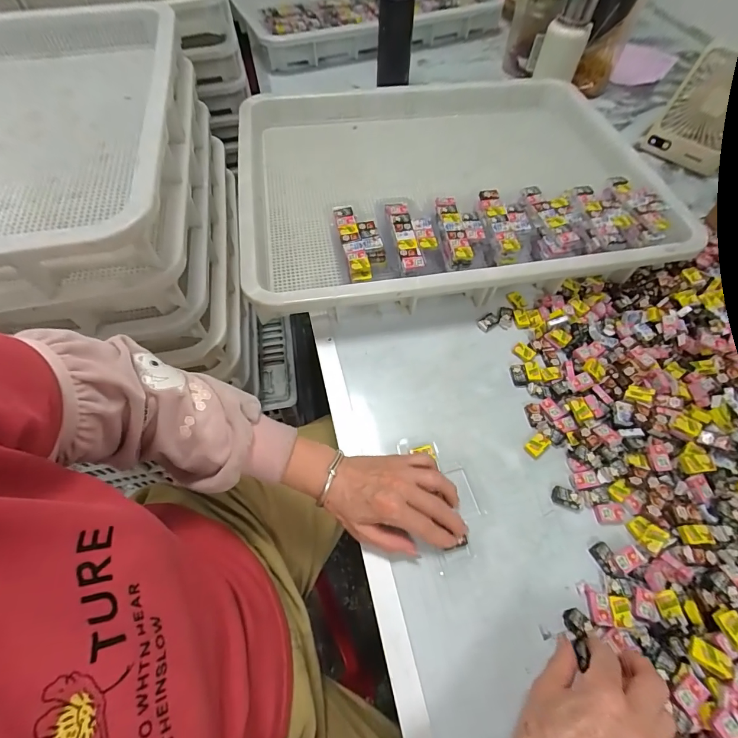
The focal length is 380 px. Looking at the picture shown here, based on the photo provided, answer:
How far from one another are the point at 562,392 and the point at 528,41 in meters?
0.91

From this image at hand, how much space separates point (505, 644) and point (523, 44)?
1177mm

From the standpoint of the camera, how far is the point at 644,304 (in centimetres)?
51.6

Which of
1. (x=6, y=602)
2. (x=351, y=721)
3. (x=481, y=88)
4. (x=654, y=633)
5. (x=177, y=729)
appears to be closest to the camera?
(x=6, y=602)

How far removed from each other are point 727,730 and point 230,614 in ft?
1.28

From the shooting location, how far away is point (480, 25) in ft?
3.31

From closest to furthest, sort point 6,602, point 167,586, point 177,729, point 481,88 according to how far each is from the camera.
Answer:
1. point 6,602
2. point 177,729
3. point 167,586
4. point 481,88

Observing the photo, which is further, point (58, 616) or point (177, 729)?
point (177, 729)

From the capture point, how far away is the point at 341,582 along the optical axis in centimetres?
92.2

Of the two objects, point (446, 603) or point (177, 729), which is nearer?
point (177, 729)

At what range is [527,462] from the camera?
42.9cm

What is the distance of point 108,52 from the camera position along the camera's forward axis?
21.41 inches

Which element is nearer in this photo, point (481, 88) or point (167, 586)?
point (167, 586)

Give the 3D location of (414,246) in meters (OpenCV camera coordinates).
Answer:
(0.059, -0.158, 0.497)

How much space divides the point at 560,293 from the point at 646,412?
0.635ft

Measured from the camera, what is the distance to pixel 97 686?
181 millimetres

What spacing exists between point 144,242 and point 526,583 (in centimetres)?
47.9

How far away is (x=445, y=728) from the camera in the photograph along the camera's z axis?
310 mm

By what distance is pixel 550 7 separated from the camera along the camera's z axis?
83.1 cm

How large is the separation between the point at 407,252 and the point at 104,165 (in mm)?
360

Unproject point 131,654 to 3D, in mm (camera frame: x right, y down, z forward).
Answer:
(-123, 148, 199)

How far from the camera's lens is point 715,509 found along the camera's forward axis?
0.38 m

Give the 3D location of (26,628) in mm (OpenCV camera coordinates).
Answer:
(-150, 114, 168)
